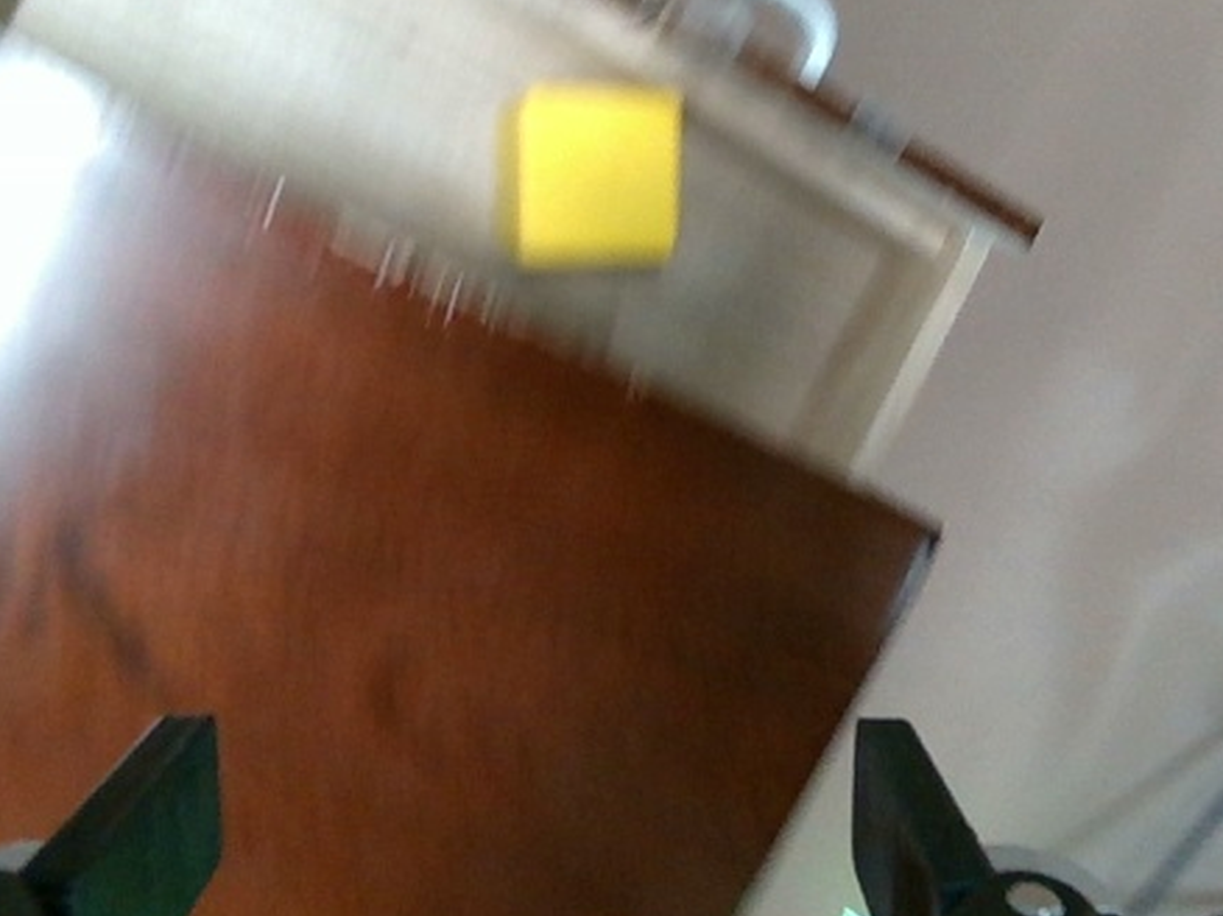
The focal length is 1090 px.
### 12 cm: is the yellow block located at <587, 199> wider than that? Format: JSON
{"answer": false}

